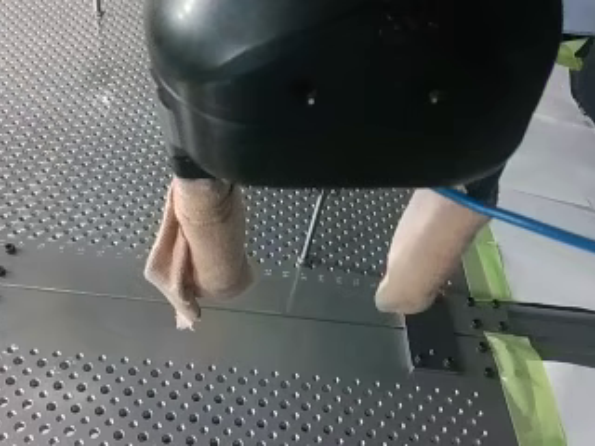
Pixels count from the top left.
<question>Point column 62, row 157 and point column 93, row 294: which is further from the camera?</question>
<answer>Point column 62, row 157.</answer>
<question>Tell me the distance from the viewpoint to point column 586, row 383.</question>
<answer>584mm.</answer>
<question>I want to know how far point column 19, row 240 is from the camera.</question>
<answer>588mm.</answer>
